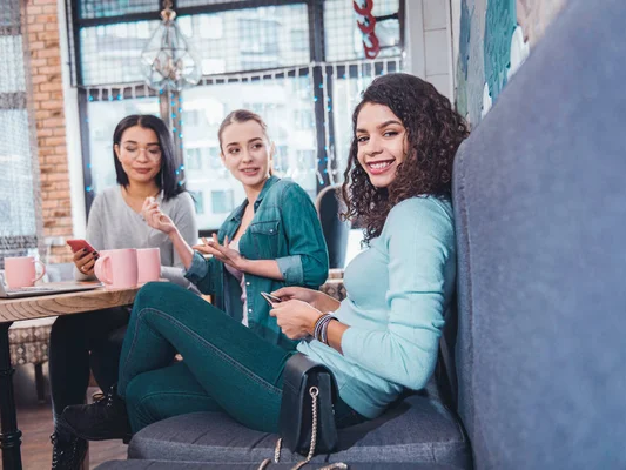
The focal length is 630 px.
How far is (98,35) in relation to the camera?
604 centimetres

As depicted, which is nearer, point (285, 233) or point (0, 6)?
point (285, 233)

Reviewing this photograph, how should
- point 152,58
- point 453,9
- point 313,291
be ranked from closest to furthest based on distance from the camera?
1. point 313,291
2. point 453,9
3. point 152,58

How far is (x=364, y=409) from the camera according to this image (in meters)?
1.14

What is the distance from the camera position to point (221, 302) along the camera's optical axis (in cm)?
209

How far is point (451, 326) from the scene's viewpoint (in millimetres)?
1120

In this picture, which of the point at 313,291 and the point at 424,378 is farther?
the point at 313,291

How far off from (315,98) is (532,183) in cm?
526

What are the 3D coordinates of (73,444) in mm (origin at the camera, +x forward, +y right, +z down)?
(1645, -633, 554)

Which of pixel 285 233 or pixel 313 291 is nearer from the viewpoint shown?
pixel 313 291

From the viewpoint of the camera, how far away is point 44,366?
4014mm

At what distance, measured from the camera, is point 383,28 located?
5575mm

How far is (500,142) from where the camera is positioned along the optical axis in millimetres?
705

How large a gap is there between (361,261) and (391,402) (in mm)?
281

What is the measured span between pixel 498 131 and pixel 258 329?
1325mm

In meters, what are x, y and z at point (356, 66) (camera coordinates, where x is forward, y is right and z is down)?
(5.70, 0.40, -1.54)

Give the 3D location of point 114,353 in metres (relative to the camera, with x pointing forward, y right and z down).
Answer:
(2.06, -0.66, 0.39)

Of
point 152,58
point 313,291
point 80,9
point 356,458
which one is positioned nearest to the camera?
point 356,458

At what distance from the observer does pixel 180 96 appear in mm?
5942

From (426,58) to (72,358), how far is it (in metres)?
2.31

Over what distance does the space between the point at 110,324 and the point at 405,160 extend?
130 centimetres

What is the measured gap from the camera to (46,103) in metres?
5.81

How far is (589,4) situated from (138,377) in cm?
120
